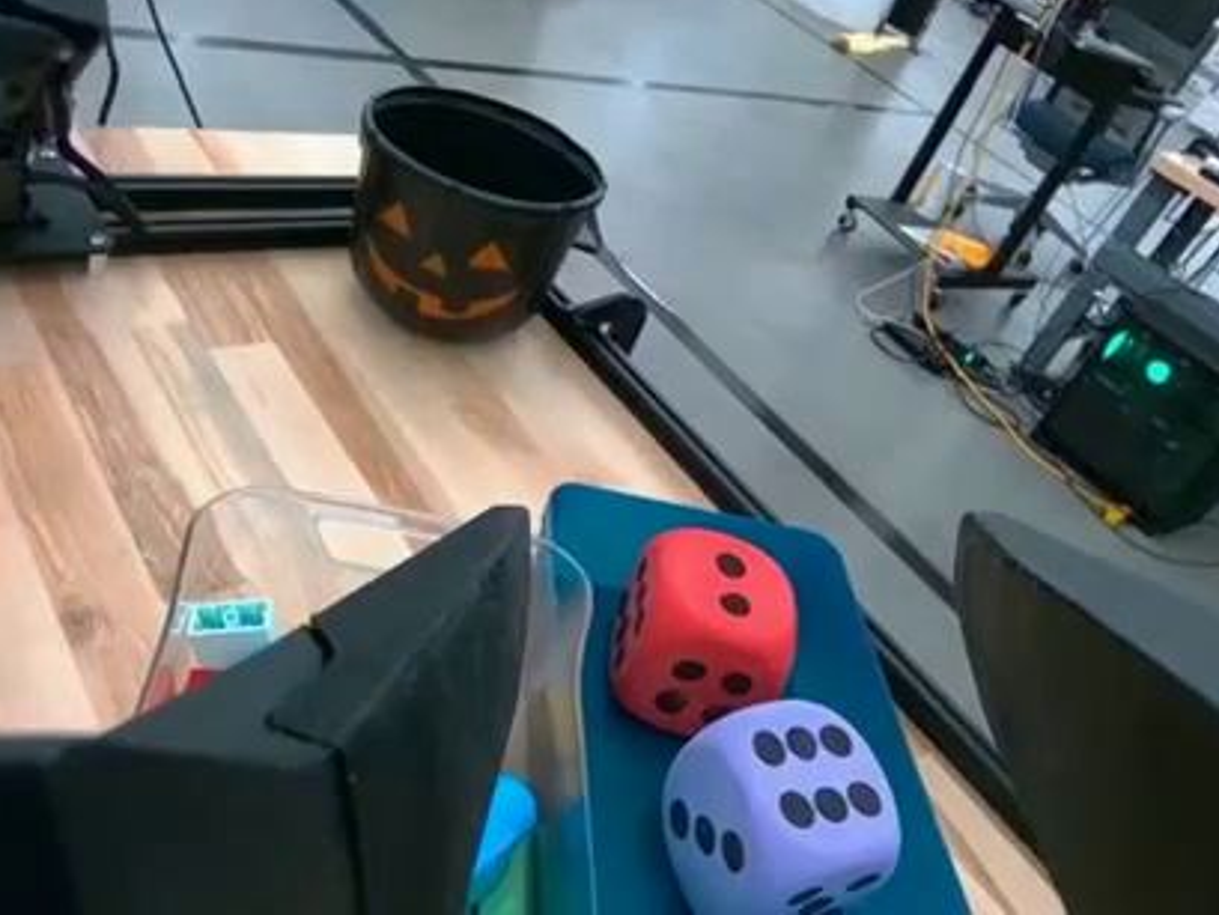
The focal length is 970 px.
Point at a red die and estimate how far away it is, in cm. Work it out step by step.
Location: (704, 618)
Opposite edges: (674, 732), (738, 540)
Size in pixels = sqrt((738 - 674)**2 + (732 - 540)**2) = 202 px
Actual size ~ 10.7 cm
Depth = focal length * actual size / size in pixels = 970 * 10.7 / 202 = 51.4 cm
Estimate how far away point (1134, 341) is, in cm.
295.2
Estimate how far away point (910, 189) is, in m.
4.02
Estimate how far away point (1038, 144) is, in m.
3.68
